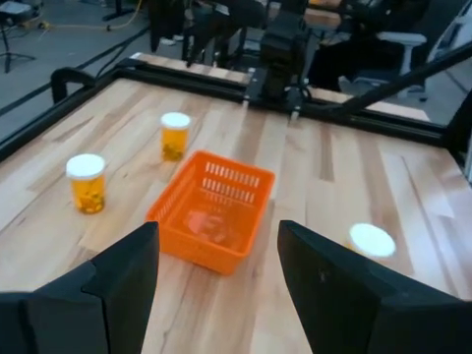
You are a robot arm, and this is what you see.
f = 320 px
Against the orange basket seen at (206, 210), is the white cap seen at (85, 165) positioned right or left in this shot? left
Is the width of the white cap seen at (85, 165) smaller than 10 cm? Yes.
